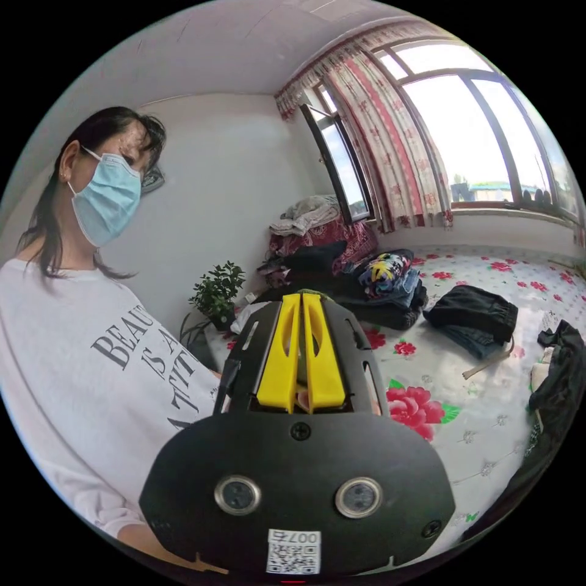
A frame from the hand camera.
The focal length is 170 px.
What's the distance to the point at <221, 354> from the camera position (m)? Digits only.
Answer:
1.12
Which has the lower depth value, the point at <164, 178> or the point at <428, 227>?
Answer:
point at <164, 178>
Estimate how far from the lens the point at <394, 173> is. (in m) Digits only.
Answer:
1.43
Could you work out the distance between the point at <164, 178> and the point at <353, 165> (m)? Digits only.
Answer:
2.30
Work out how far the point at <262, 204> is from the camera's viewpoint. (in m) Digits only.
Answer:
1.80
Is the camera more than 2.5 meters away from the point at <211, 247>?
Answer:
no
